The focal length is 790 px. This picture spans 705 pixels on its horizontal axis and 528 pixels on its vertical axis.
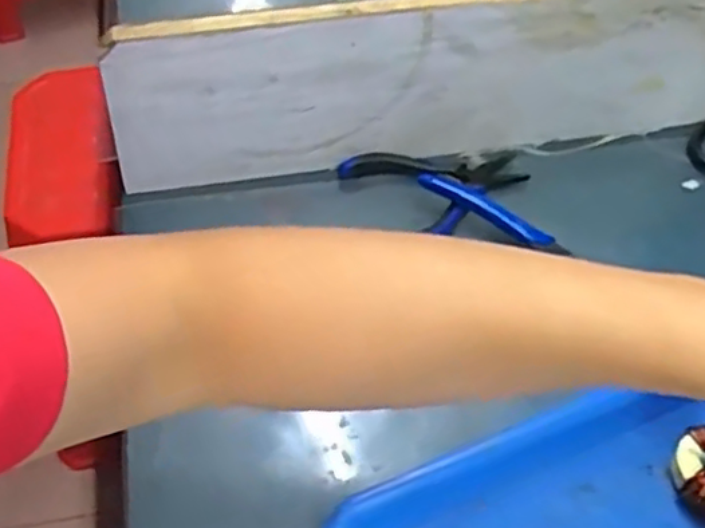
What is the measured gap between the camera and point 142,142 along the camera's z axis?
49.2 cm

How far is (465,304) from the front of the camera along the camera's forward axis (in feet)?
0.903

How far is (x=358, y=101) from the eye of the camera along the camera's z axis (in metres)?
0.504

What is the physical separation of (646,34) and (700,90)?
84 mm

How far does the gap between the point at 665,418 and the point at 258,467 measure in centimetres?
22.2

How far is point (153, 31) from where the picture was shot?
438 millimetres

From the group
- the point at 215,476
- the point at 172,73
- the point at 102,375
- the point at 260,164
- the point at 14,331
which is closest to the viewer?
the point at 14,331

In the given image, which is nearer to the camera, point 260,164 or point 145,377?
point 145,377

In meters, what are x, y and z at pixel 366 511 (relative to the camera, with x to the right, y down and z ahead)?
(0.006, 0.117, 0.385)

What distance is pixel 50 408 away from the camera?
9.57 inches

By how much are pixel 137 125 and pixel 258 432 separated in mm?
202

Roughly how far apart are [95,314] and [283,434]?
0.589ft

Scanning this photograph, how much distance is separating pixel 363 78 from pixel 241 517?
266 mm

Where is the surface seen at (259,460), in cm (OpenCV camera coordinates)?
(-4.9, 10.2, 41.7)

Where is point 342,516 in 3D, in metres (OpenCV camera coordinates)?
(-0.005, 0.118, 0.378)

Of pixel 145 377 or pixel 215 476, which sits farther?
pixel 215 476

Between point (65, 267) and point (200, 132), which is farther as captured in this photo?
point (200, 132)

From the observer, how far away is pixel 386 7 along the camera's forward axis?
1.505ft

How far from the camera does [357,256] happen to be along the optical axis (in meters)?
0.288

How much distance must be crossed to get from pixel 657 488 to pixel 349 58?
11.37 inches

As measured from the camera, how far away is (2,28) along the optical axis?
186.2 centimetres

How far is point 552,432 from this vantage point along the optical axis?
415 mm

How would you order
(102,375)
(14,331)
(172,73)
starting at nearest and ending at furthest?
(14,331)
(102,375)
(172,73)
